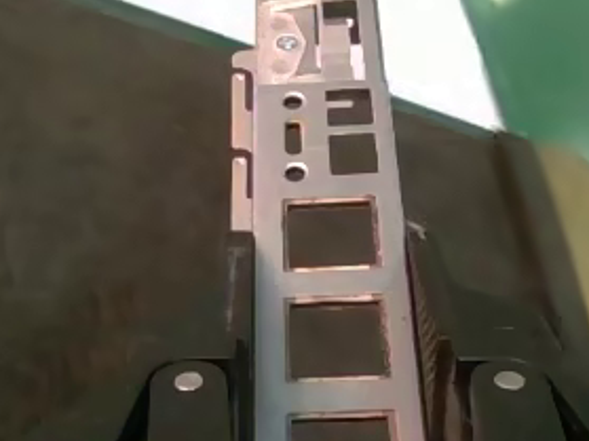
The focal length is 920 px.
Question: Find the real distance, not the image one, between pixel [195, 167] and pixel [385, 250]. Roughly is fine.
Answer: 11 cm.

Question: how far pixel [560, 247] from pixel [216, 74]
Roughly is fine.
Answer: 14 cm.

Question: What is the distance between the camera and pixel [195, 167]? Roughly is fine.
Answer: 26 cm.

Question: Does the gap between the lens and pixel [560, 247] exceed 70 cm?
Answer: Nope.

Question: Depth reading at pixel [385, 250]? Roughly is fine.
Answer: 16 cm.

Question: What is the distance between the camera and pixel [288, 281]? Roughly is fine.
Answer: 16 cm.

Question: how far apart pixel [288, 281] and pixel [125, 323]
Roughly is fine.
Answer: 9 cm.

